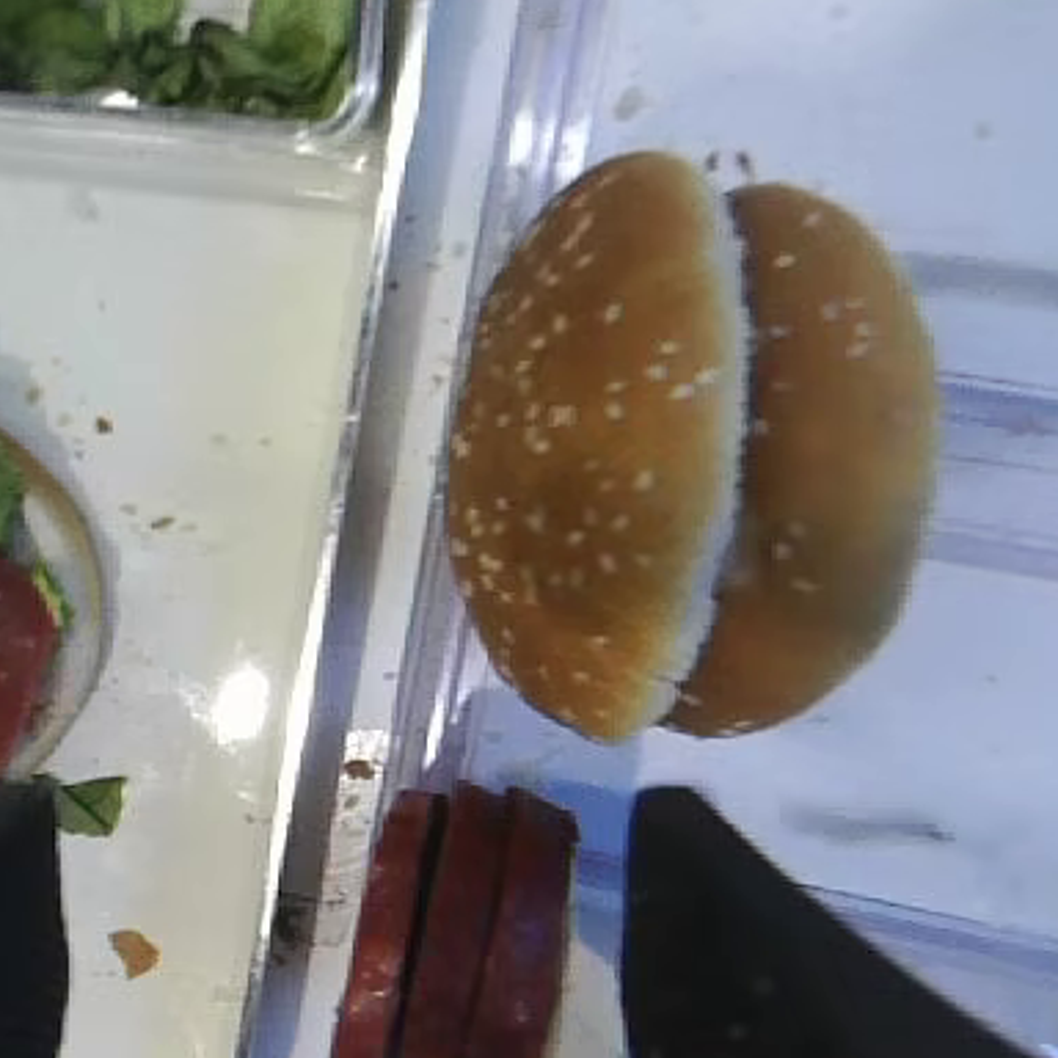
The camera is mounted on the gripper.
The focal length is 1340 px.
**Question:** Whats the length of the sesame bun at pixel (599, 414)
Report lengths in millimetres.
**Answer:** 89 mm

